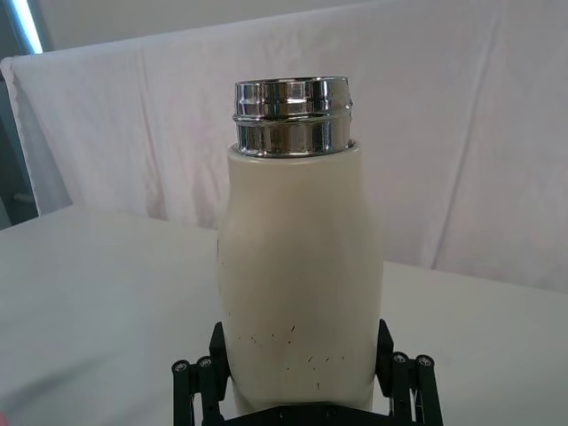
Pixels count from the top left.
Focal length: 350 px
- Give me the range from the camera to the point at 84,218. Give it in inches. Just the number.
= 26.7
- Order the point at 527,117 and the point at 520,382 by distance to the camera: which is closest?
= point at 520,382
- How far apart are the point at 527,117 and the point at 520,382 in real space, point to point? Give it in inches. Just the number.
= 10.7
